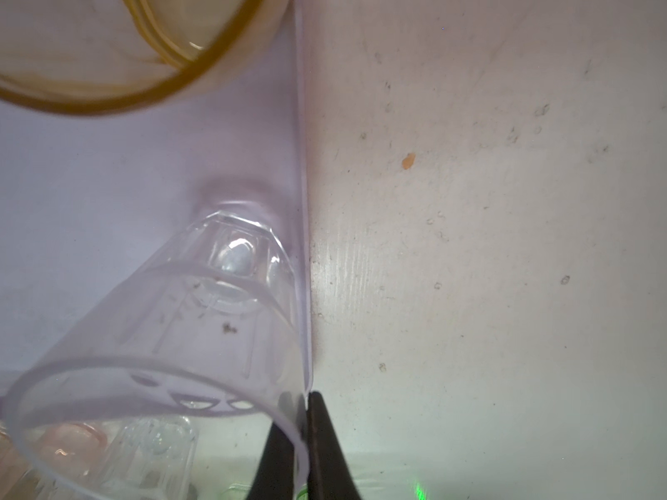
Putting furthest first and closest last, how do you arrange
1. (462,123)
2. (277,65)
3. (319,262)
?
(319,262), (462,123), (277,65)

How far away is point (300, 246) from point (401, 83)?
0.293 feet

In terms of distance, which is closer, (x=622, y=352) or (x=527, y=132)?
(x=527, y=132)

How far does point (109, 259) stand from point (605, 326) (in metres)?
0.319

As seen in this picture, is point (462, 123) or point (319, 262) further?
point (319, 262)

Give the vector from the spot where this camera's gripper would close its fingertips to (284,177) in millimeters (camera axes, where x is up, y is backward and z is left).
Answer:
(85, -46, 12)

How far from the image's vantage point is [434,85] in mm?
136

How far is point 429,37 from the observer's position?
12.8 centimetres

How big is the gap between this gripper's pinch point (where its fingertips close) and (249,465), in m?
0.215

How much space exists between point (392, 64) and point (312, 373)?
7.21 inches

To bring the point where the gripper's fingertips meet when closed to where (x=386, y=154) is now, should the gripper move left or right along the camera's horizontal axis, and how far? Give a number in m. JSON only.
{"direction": "right", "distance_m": 0.039}

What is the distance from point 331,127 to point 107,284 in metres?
0.156

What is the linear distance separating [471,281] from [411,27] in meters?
0.134

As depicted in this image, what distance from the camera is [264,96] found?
12.5 centimetres

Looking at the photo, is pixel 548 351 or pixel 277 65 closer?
pixel 277 65

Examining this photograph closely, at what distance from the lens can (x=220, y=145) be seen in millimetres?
131

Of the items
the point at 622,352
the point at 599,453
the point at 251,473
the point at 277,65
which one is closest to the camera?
the point at 277,65

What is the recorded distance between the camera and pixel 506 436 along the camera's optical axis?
260mm

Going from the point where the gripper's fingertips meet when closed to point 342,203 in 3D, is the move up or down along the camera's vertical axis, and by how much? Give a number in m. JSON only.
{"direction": "up", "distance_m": 0.074}

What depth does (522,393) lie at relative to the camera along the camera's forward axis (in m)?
0.237

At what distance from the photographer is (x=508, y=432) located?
25.7 cm

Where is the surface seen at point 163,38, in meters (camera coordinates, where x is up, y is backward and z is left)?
(0.083, -0.108, 0.071)

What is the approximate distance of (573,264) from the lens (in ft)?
0.618

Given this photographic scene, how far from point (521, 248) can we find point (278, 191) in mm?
145

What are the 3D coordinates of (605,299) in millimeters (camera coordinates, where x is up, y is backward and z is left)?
(-29, -203, -170)

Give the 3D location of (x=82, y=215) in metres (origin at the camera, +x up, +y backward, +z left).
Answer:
(0.018, -0.135, 0.137)

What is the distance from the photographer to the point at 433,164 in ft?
0.497
